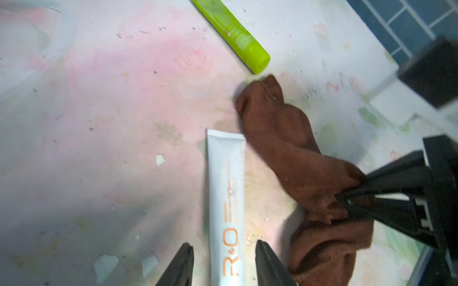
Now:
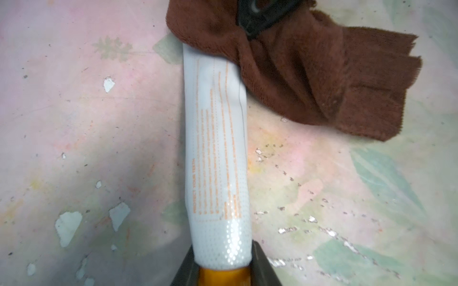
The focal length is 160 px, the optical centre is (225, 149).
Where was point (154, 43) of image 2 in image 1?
[198, 140]
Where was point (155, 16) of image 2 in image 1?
[203, 120]
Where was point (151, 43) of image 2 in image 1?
[196, 139]
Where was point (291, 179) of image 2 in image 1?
hidden
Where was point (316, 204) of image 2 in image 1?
hidden
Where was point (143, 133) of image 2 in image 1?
[178, 206]
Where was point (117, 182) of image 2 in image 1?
[151, 238]
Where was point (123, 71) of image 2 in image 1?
[173, 153]
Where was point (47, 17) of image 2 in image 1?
[121, 86]
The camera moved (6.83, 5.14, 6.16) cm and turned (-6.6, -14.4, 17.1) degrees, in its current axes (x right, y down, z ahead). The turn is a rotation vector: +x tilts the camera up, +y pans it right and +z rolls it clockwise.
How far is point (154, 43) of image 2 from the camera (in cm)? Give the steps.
Same point in image 1: (198, 140)
Lens distortion: small, but non-square pixels can throw off triangulation
Estimated depth ≈ 13.0 cm
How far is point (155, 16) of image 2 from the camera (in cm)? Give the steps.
Same point in image 1: (203, 120)
Lens distortion: small, but non-square pixels can throw off triangulation
Estimated depth ≈ 13.5 cm
